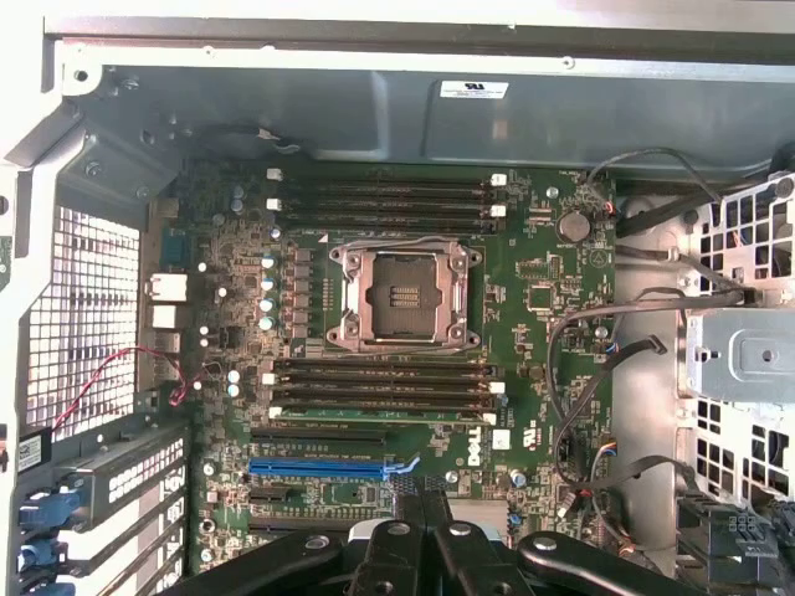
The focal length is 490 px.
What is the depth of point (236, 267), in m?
0.336
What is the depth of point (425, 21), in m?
0.186
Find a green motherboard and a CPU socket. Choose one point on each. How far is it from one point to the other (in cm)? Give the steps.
Green motherboard: at (318, 425), depth ≈ 33.2 cm
CPU socket: at (404, 286), depth ≈ 33.2 cm
Offset across the image ≈ 11.1 cm
Depth offset = 33.2 - 33.2 = 0.0 cm
Straight-line distance = √(offset across the image² + depth offset²) = √(11.1² + 0.0²) = 11.1 cm
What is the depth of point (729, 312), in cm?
25.1
